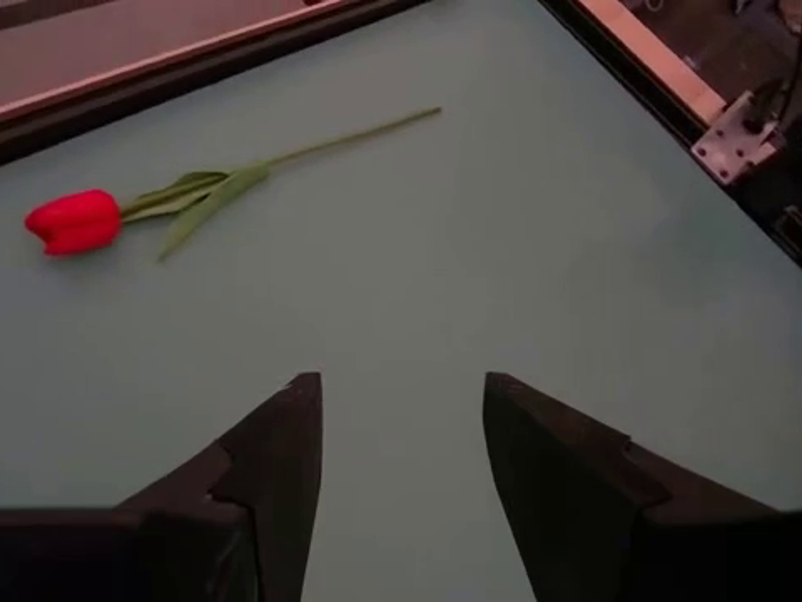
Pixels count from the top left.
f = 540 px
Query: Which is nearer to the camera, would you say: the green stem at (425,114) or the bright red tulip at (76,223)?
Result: It's the bright red tulip.
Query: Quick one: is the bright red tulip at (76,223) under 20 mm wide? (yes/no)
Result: No
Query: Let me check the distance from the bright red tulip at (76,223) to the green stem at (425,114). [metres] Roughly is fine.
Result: Estimated: 0.29 m.
